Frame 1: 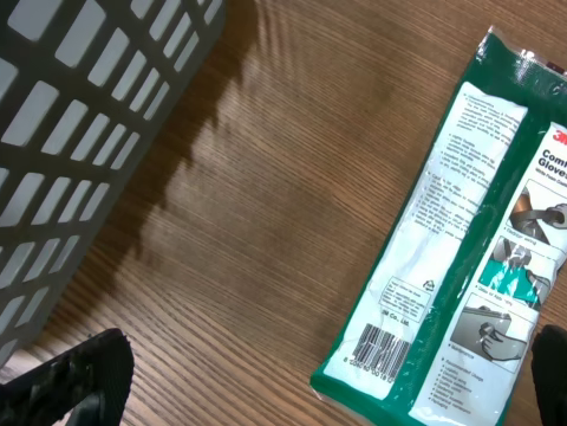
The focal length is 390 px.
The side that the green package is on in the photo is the right.
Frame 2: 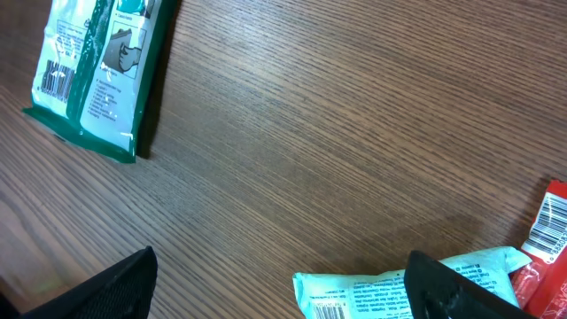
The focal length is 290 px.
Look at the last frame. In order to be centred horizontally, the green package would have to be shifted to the right.
